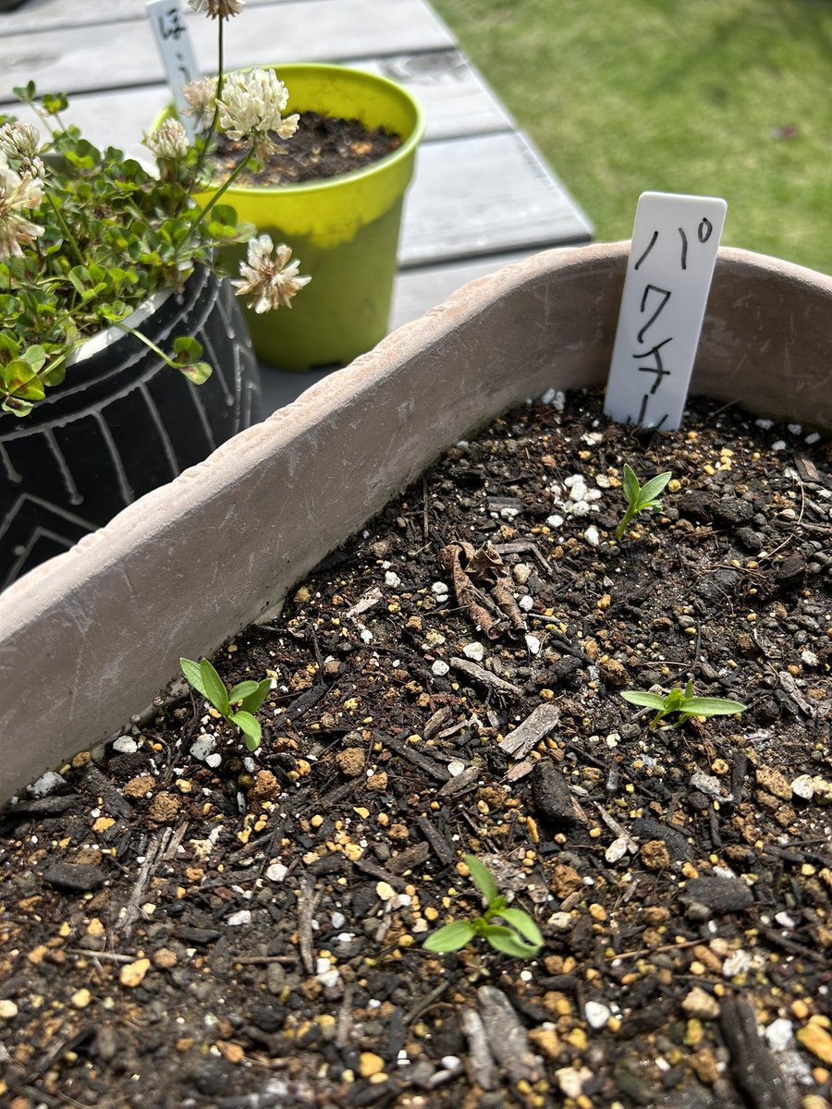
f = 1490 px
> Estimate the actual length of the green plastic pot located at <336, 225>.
roughly 0.107 m
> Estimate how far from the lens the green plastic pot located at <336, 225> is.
roughly 0.508 m
